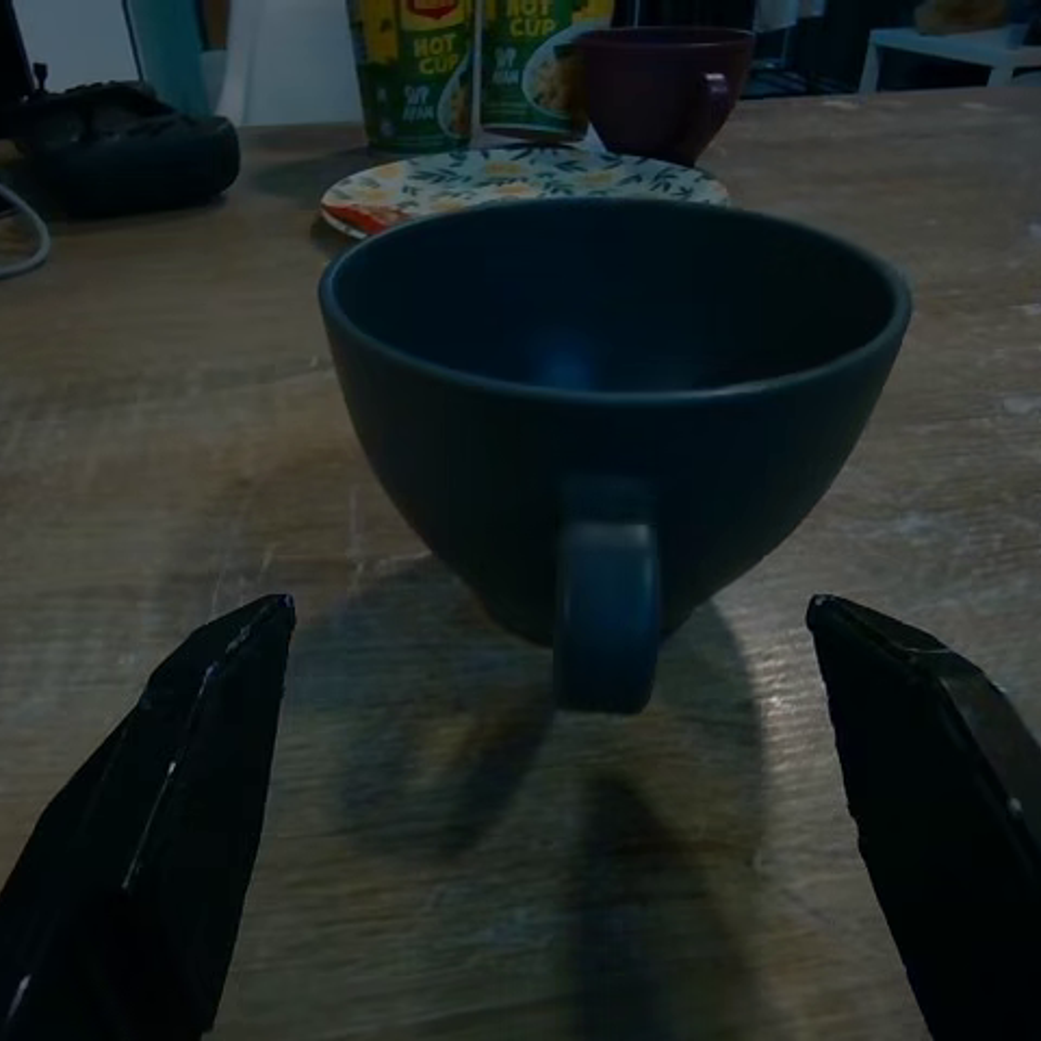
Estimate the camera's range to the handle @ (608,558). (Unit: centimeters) About 10.4 centimeters.
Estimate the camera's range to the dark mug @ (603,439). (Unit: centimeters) About 11.1 centimeters.
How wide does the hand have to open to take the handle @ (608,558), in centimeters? About 1.2 centimeters across.
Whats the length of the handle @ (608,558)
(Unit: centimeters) It measures roughly 2.3 centimeters.
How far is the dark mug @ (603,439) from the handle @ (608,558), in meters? roughly 0.017 meters
